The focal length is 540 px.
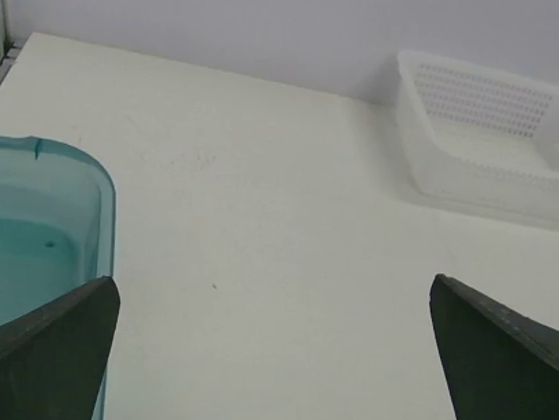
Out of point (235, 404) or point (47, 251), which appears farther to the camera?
point (47, 251)

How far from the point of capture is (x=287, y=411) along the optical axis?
1.578 ft

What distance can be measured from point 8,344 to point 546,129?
1.004m

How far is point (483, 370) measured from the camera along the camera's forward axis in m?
0.109

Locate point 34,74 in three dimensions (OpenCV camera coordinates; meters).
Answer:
(-0.353, -0.193, 0.750)

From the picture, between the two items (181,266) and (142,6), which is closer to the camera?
(181,266)

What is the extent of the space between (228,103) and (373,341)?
43.4 centimetres

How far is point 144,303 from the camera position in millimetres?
525

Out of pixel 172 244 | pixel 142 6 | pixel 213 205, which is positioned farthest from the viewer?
pixel 142 6

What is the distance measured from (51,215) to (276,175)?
294mm

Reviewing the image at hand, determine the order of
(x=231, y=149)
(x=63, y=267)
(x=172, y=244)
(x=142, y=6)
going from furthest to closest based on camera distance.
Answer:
1. (x=142, y=6)
2. (x=231, y=149)
3. (x=172, y=244)
4. (x=63, y=267)

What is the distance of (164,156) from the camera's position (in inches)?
27.27

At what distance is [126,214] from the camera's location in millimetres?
607

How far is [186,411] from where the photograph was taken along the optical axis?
45.7cm

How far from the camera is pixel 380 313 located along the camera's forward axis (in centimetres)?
59.2

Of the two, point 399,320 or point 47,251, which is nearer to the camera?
point 47,251

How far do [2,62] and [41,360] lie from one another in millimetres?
855

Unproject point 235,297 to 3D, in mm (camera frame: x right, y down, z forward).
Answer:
(-50, 94, 558)

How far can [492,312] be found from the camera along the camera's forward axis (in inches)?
4.29

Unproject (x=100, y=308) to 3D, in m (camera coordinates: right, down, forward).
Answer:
(-0.046, 0.025, 0.132)

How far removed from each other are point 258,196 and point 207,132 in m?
0.139

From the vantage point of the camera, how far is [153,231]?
1.956 feet

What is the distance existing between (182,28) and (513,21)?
1.694 feet
